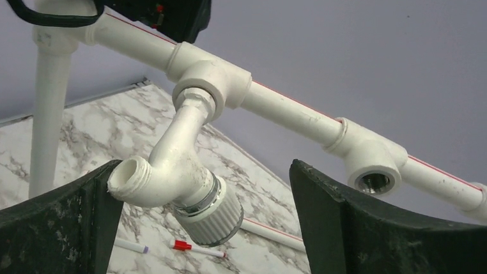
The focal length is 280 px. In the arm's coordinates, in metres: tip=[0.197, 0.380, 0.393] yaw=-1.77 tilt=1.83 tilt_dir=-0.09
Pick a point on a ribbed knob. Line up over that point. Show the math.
Ribbed knob: pixel (211, 225)
Spot straight below the gripper: (202, 179)
Error right in the image ~ 0.015 m
Error up in the image ~ -0.008 m
Image right, in the arm's axes = (cos(yaw), sin(yaw)) = (cos(-1.77), sin(-1.77)) = (-0.198, -0.980)
Image up, in the arm's axes = (-sin(yaw), cos(yaw)) = (0.980, -0.198)
Move = error right * image right + error up * image up = 0.015 * (-0.198, -0.980) + (-0.008) * (0.980, -0.198) = (-0.011, -0.013) m
Goal = tip + move = (0.197, 0.380) + (-0.011, -0.013) = (0.186, 0.367) m
Distance to move = sqrt((-0.011)**2 + (-0.013)**2) = 0.017 m
Lined up already (within 0.02 m)? 0.017 < 0.02, so yes
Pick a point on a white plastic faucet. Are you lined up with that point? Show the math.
White plastic faucet: pixel (161, 180)
Spot straight below the gripper: (202, 179)
Error right in the image ~ -0.023 m
Error up in the image ~ -0.015 m
Image right, in the arm's axes = (cos(yaw), sin(yaw)) = (cos(-1.77), sin(-1.77)) = (-0.198, -0.980)
Image up, in the arm's axes = (-sin(yaw), cos(yaw)) = (0.980, -0.198)
Move = error right * image right + error up * image up = -0.023 * (-0.198, -0.980) + (-0.015) * (0.980, -0.198) = (-0.010, 0.026) m
Goal = tip + move = (0.197, 0.380) + (-0.010, 0.026) = (0.187, 0.406) m
Distance to move = sqrt((-0.010)**2 + 0.026**2) = 0.028 m
Lined up (within 0.02 m)? 0.028 >= 0.02, so no
